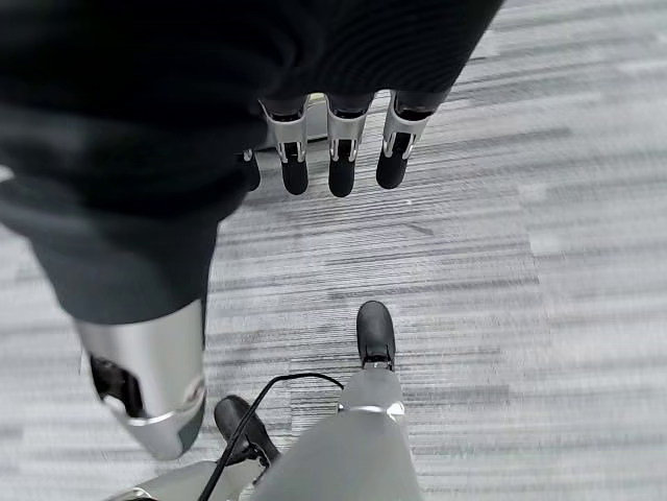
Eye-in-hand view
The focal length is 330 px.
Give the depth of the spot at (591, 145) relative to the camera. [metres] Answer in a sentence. The spot at (591, 145) lies at roughly 0.624 m from the camera.
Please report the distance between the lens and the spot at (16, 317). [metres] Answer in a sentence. From the look of it, the spot at (16, 317) is 0.748 m from the camera.
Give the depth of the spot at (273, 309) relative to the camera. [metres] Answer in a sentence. The estimated depth of the spot at (273, 309) from the camera is 0.656 m.
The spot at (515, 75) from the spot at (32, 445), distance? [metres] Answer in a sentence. Measured in 3D, the distance from the spot at (515, 75) to the spot at (32, 445) is 1.253 m.
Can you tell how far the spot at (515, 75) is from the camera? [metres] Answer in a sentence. The spot at (515, 75) appears at a camera distance of 0.666 m.
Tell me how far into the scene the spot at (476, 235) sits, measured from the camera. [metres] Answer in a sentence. The image puts the spot at (476, 235) at a depth of 0.624 m.
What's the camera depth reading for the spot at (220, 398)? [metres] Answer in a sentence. From the lens, the spot at (220, 398) is about 0.638 m away.
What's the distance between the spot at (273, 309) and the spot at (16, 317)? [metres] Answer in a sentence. The distance from the spot at (273, 309) to the spot at (16, 317) is 0.606 m.
